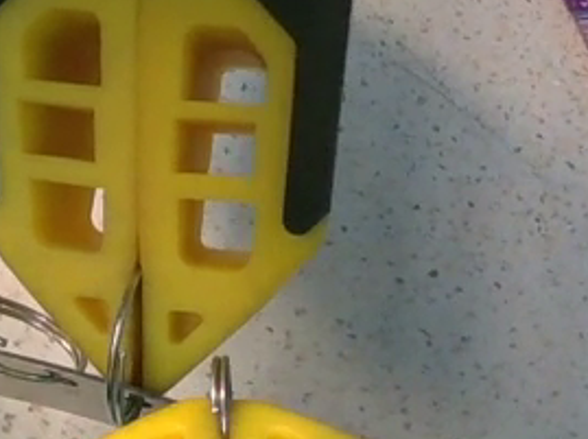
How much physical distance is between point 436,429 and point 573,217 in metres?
0.121

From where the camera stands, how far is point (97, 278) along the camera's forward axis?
0.382ft

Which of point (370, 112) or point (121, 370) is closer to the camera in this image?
point (121, 370)

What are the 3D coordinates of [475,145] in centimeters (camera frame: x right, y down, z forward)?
(7.8, -3.3, 37.9)

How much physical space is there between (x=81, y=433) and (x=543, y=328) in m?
0.186

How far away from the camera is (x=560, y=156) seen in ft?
1.299

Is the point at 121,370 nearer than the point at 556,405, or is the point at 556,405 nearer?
the point at 121,370

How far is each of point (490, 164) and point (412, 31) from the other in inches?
2.77

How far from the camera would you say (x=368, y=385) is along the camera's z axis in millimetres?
317

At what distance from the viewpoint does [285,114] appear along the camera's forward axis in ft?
0.347

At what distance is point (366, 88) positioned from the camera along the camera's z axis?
368mm

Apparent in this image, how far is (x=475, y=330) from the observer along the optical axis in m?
0.343

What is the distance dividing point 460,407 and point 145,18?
0.840ft

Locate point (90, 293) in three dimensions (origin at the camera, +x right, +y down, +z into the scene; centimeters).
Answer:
(-2.8, 1.0, 11.8)

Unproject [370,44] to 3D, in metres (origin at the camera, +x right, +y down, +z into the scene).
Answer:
(0.034, -0.078, 0.379)

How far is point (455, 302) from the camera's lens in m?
0.344

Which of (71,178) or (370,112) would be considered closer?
(71,178)

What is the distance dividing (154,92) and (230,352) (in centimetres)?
20.5

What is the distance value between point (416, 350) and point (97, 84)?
239mm

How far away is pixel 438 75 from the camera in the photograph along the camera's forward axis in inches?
15.23

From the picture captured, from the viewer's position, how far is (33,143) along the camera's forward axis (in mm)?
111
